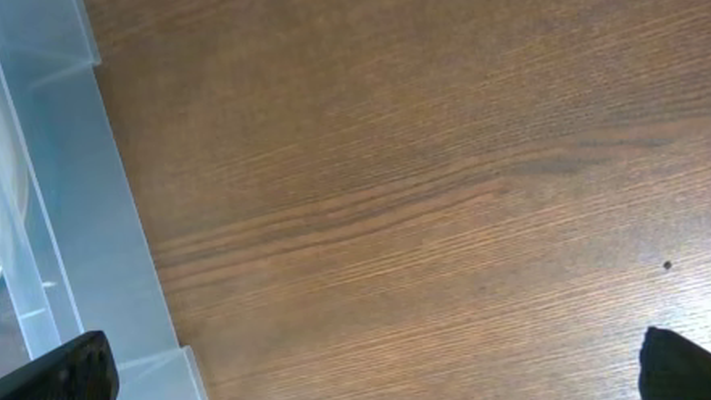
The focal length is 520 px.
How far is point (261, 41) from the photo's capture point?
1.122 feet

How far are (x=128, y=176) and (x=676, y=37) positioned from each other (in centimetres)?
36.5

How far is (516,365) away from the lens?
1.101 feet

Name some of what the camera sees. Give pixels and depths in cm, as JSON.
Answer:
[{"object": "container", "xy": [97, 204], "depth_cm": 37.1}]

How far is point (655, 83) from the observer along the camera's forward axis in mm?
304

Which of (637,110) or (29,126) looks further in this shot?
(29,126)

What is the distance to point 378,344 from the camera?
34.9 centimetres

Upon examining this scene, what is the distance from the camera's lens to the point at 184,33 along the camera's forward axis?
35.1cm

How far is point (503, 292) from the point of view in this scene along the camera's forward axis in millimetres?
332

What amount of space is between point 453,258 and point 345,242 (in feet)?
0.23

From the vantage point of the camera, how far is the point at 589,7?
1.003 feet

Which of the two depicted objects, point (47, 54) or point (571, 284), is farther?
point (47, 54)

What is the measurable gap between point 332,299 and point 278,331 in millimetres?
45

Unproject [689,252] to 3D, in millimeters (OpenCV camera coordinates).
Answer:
(201, 32, 311)

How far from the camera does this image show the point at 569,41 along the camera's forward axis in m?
0.31

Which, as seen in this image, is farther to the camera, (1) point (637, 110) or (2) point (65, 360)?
(1) point (637, 110)

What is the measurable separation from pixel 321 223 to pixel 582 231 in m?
0.16

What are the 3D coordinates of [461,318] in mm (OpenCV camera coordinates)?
(68, 75, 338)
